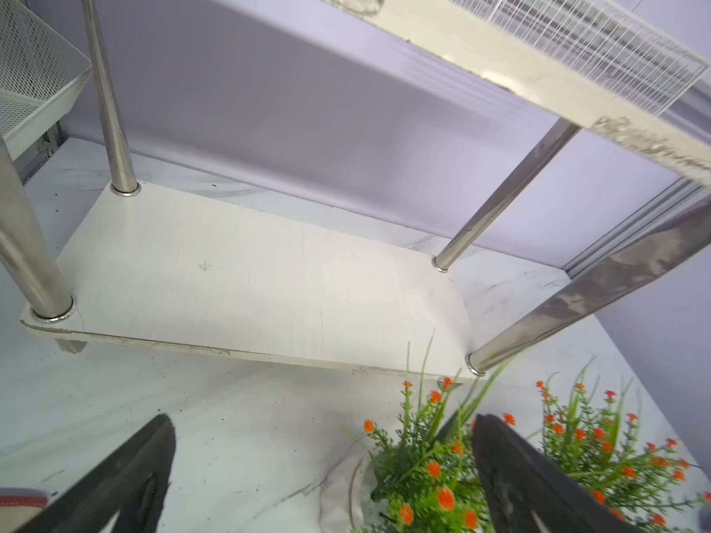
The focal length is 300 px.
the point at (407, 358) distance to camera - 36.9 centimetres
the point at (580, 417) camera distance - 31.0 centimetres
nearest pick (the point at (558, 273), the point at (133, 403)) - the point at (133, 403)
